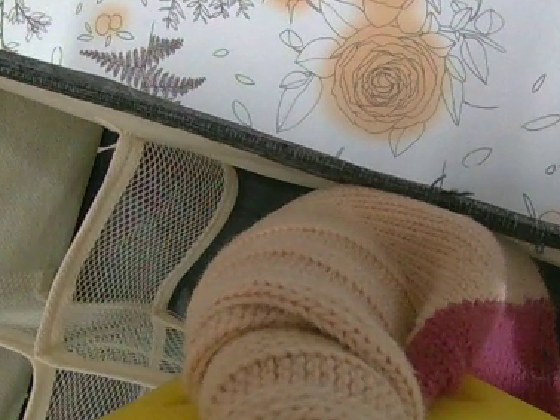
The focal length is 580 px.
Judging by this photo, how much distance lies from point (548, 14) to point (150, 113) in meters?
0.14

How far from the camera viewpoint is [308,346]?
0.07m

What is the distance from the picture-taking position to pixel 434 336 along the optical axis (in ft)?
0.26

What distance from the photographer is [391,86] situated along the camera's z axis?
8.28 inches

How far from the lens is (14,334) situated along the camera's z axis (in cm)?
17.6

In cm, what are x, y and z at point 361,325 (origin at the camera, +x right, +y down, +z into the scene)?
(1.0, 1.3, 6.8)

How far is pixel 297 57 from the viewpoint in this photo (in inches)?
8.74

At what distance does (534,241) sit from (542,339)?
1.8 centimetres

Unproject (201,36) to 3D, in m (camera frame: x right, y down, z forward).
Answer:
(-0.032, -0.071, 0.235)

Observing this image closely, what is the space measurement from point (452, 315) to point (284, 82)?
0.518 ft

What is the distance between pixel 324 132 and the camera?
219 mm

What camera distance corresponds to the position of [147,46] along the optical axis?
24.3 centimetres

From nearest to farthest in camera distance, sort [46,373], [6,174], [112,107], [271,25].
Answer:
[112,107] → [46,373] → [6,174] → [271,25]

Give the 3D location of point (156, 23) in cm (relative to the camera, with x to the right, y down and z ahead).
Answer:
(-5.1, -7.8, 24.2)

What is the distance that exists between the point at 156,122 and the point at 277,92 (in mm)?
100

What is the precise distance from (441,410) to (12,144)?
6.66 inches

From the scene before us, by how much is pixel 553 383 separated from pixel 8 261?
185 mm

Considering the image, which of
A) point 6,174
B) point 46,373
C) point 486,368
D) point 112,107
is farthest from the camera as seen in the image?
point 6,174

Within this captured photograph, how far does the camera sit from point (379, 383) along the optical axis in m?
0.06

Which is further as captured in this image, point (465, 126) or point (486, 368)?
point (465, 126)

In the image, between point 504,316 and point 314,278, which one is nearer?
point 314,278

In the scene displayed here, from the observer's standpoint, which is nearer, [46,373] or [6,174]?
[46,373]

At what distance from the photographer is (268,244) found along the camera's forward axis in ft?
0.28
